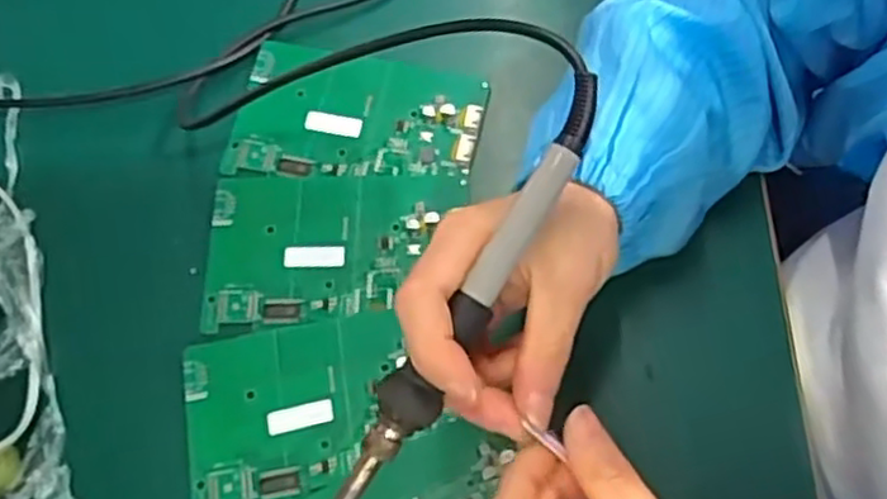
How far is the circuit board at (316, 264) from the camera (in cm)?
41.6
